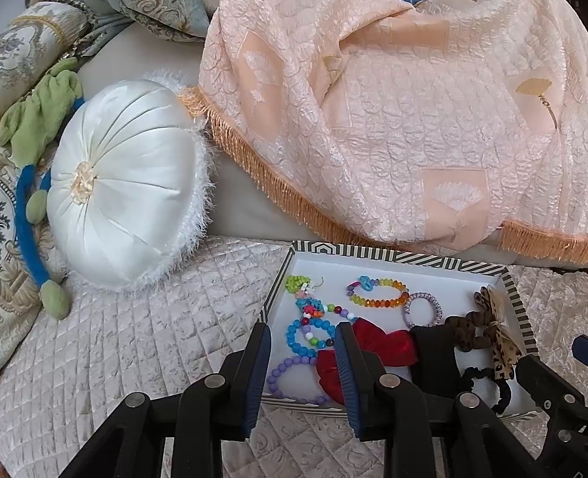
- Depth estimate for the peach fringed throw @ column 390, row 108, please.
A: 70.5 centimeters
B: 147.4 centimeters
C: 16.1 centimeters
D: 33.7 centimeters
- D
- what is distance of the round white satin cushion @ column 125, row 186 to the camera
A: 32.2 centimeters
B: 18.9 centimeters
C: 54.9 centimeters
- A
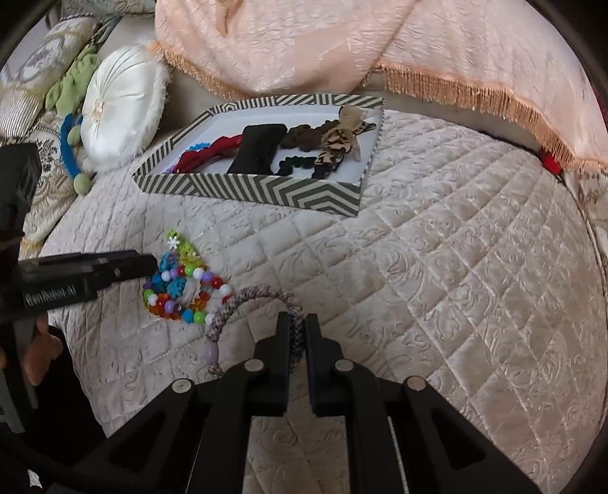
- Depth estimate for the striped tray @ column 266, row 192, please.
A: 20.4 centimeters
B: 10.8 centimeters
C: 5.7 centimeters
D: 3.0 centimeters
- A
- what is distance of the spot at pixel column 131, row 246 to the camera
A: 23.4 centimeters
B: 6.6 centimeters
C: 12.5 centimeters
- A
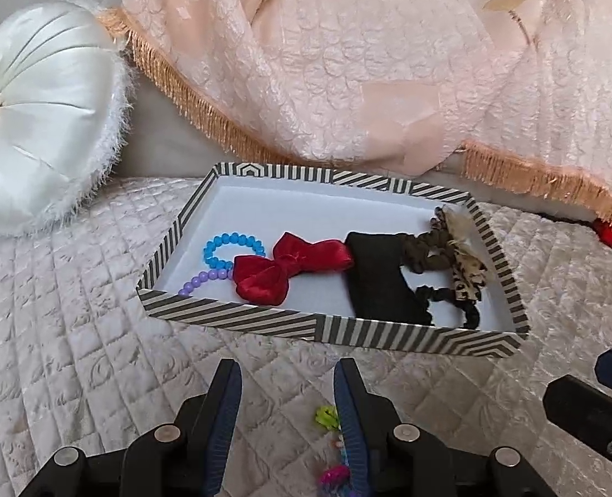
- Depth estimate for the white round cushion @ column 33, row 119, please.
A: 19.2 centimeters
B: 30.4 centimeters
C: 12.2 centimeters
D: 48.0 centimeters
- B
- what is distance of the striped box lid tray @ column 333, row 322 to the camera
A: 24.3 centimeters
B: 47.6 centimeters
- A
